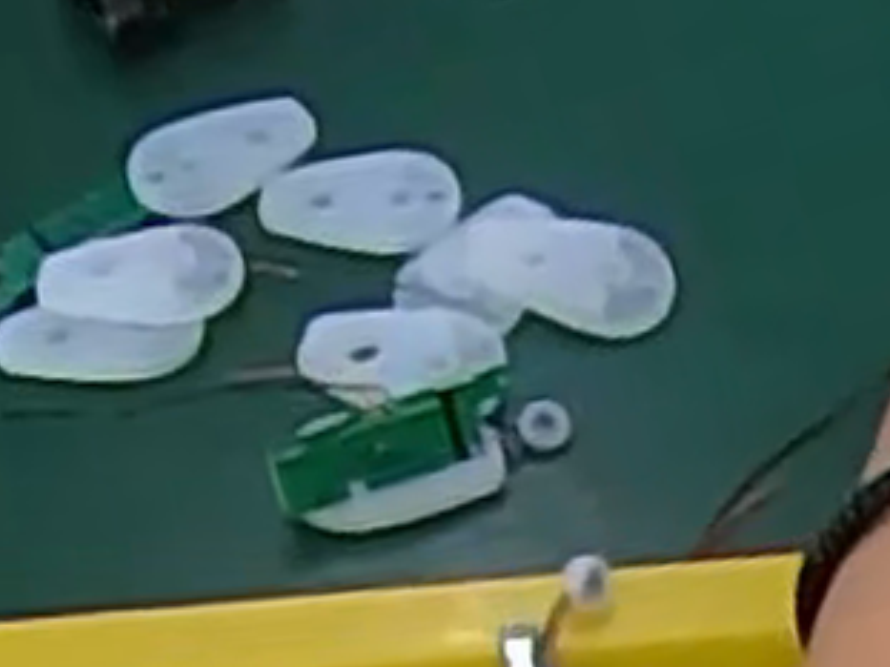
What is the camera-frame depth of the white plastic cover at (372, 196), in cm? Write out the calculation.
Edges: (257, 200), (463, 200)
Real size parallel to the image plane ≈ 3.7 cm
Size in pixels = 463 - 257 = 206 px
Focal length ≈ 2250 px
Depth = focal length * real size / size in pixels = 2250 * 3.7 / 206 = 40.4 cm
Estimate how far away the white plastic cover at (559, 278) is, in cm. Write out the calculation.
Edges: (465, 251), (677, 294)
Real size parallel to the image plane ≈ 3.8 cm
Size in pixels = sqrt((677 - 465)^2 + (294 - 251)^2) = 216 px
Depth = focal length * real size / size in pixels = 2250 * 3.8 / 216 = 39.6 cm
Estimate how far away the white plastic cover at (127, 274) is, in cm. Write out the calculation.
Edges: (34, 291), (246, 267)
Real size parallel to the image plane ≈ 3.8 cm
Size in pixels = sqrt((246 - 34)^2 + (291 - 267)^2) = 213 px
Depth = focal length * real size / size in pixels = 2250 * 3.8 / 213 = 40.1 cm
